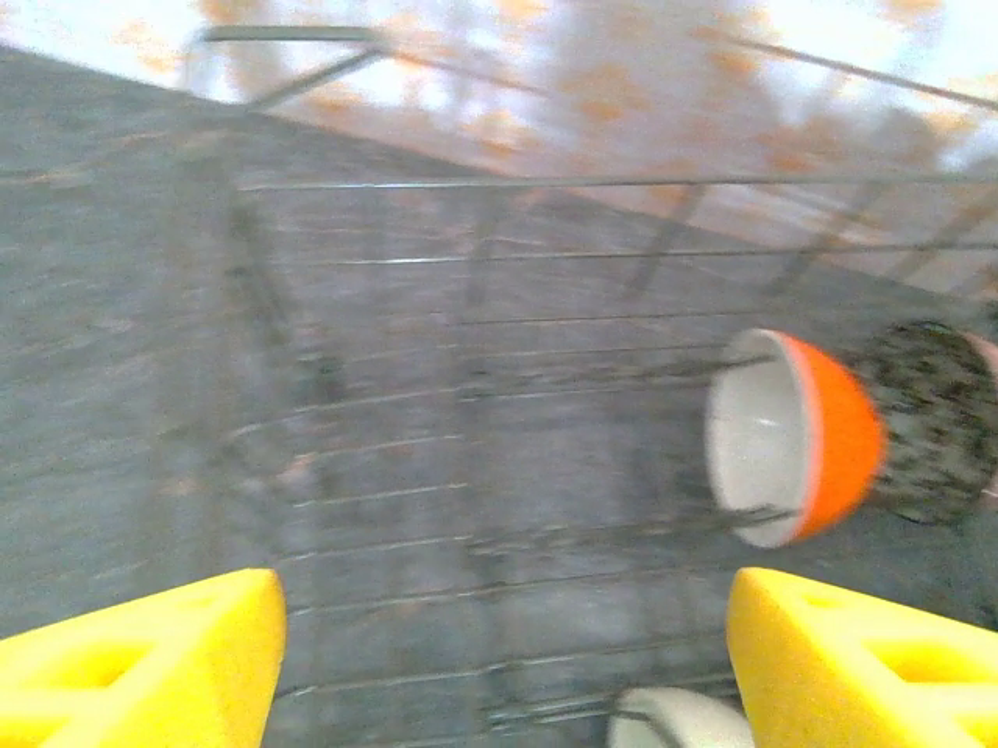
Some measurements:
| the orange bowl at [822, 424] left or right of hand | Right. |
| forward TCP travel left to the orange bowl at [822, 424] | 17.4 cm. |
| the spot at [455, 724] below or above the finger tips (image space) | Below. |
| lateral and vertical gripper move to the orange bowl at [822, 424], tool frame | Right 14.8 cm, down 7.5 cm. |
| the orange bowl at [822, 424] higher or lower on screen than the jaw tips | Higher. |
